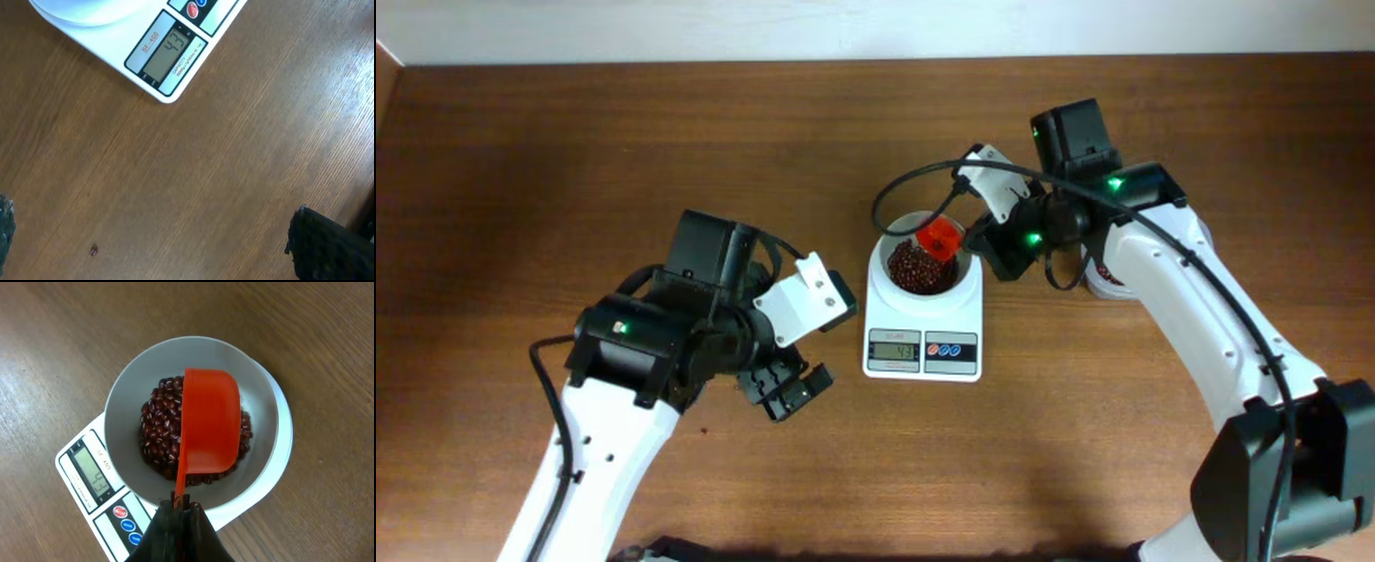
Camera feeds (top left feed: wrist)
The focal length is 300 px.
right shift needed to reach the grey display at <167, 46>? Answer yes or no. yes
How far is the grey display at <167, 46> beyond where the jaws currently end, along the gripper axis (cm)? 22.0 cm or so.
